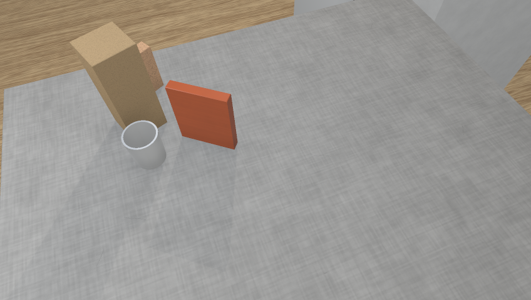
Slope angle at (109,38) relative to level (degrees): 0
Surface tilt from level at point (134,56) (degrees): 90
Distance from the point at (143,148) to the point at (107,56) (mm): 142
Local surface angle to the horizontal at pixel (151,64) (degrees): 90
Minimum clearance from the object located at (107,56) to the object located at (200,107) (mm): 40
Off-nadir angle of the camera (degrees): 33
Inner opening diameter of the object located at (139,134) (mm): 51
